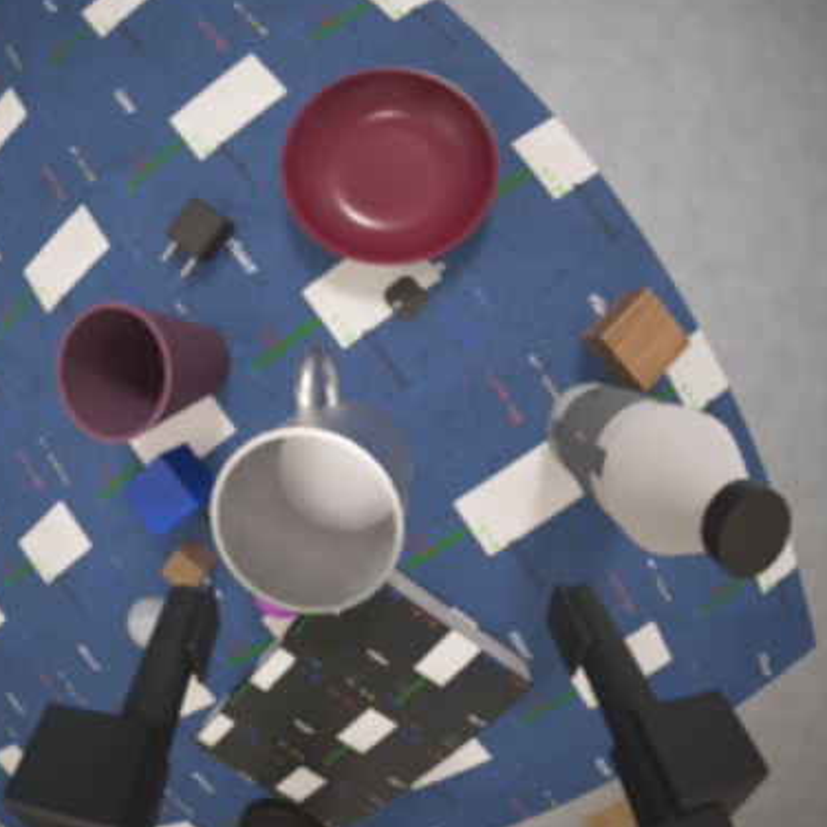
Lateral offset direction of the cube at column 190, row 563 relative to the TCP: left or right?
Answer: Left
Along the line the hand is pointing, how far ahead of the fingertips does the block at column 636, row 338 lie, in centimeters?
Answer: 17.1 cm
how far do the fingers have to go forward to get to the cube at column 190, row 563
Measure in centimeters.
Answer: 19.8 cm
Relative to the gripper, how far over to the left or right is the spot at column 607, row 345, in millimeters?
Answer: Right by 136 mm
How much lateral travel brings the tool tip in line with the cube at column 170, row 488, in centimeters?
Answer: Left by 11.9 cm
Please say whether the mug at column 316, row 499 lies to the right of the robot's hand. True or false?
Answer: False
